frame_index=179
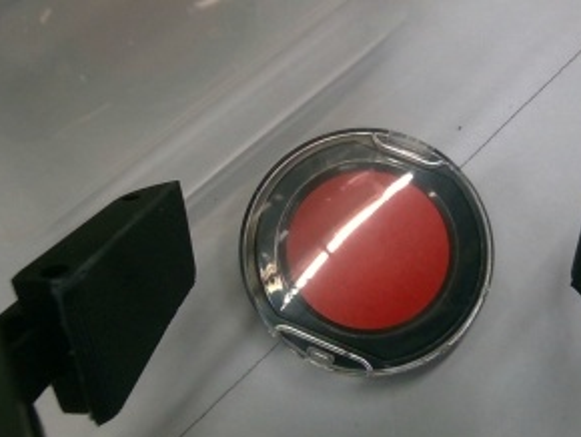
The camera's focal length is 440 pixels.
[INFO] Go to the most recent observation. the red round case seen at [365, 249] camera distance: 10.9 cm
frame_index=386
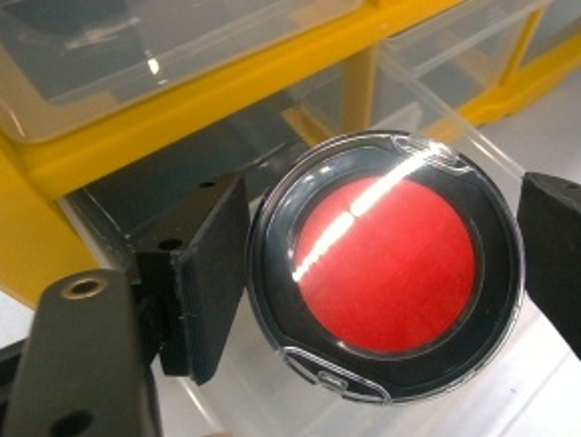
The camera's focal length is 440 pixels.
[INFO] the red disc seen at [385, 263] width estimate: 3.7 cm
